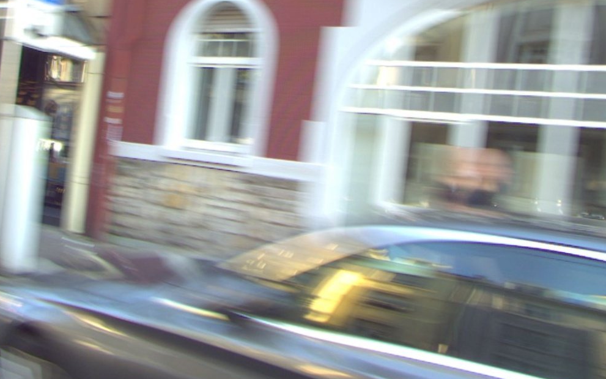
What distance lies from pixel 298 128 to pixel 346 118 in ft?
1.96

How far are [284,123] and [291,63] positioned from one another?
2.37ft

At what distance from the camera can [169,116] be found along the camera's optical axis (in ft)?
26.9

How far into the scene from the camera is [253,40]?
802 cm

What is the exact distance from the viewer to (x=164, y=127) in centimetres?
821

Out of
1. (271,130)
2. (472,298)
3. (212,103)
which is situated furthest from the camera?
(212,103)

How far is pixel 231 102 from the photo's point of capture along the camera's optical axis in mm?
8652

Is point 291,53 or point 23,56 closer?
point 291,53

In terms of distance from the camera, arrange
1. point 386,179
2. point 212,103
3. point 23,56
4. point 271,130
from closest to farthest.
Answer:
point 386,179 → point 271,130 → point 212,103 → point 23,56

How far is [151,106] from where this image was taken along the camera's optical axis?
8.27 m

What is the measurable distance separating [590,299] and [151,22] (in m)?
7.46

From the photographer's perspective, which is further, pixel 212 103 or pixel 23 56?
pixel 23 56

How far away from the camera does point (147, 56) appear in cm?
832

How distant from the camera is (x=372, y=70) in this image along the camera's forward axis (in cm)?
716

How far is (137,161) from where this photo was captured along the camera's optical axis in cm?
832

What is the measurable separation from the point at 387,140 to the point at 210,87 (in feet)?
9.99

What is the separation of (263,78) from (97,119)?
109 inches

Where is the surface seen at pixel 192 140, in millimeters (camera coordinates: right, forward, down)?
(-1597, 8603, -687)

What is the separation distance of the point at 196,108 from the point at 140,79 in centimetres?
92

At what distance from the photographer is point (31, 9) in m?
5.80

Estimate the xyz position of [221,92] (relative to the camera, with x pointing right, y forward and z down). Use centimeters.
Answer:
(-112, 818, -129)

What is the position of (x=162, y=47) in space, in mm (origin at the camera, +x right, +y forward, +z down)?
(-1966, 8240, -1926)

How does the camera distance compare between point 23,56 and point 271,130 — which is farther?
point 23,56
